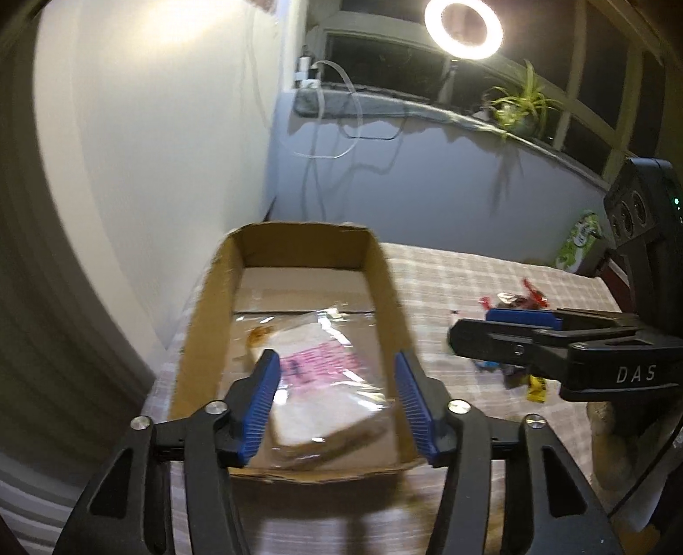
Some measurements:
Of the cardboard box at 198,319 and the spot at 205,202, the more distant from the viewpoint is the spot at 205,202.
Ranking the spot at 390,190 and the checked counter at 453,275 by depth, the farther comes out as the spot at 390,190.
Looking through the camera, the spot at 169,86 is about 17.4 centimeters away.
